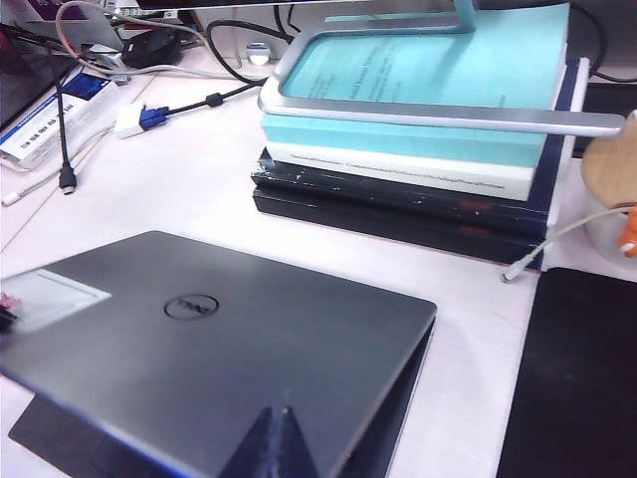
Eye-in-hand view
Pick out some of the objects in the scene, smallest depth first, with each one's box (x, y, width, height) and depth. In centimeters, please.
gray Dell laptop: [0, 232, 435, 246]; 27.6 cm
black mat: [498, 269, 139, 209]; 31.7 cm
wooden lid jar: [582, 119, 55, 149]; 33.3 cm
white USB cable: [501, 207, 131, 76]; 37.7 cm
teal book: [262, 4, 306, 163]; 40.0 cm
gray metal monitor stand: [259, 0, 366, 136]; 44.7 cm
black cable: [570, 3, 38, 73]; 46.7 cm
black cable: [47, 48, 30, 146]; 61.0 cm
white USB cable: [1, 125, 112, 82]; 62.8 cm
black cable: [164, 84, 97, 33]; 64.3 cm
blue white box: [0, 73, 118, 98]; 67.6 cm
black cable: [0, 23, 68, 32]; 83.9 cm

